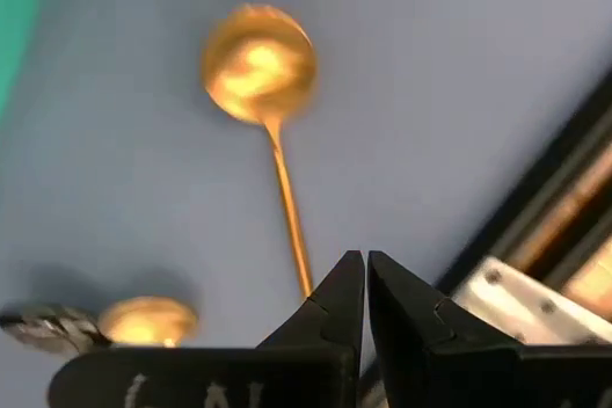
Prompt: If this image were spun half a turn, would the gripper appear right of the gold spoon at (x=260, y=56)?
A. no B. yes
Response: A.

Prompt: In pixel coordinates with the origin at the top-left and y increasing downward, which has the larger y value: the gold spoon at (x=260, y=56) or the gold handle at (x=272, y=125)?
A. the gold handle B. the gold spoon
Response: A.

